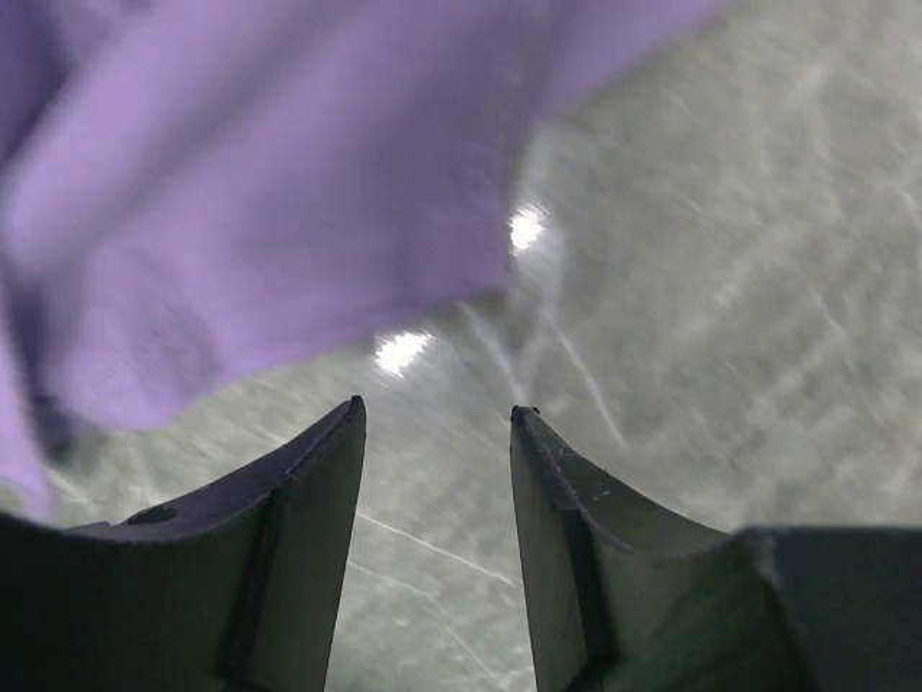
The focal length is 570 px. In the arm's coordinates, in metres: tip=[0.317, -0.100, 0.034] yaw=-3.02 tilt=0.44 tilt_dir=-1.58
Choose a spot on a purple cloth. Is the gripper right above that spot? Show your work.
Purple cloth: at (270, 241)
Where the gripper would land: (435, 372)
Offset right in the image ≈ -0.041 m
Offset up in the image ≈ 0.043 m
Image right, in the arm's axes = (cos(yaw), sin(yaw)) = (cos(-3.02), sin(-3.02)) = (-0.993, -0.121)
Image up, in the arm's axes = (-sin(yaw), cos(yaw)) = (0.121, -0.993)
Move = offset right × image right + offset up × image up = -0.041 × (-0.993, -0.121) + 0.043 × (0.121, -0.993) = (0.046, -0.038) m
New position = tip + move = (0.317, -0.100) + (0.046, -0.038) = (0.363, -0.138) m
Distance to move = √(0.046² + (-0.038)²) = 0.060 m
Lined up (within 0.02 m)? 0.060 ≥ 0.02, so no
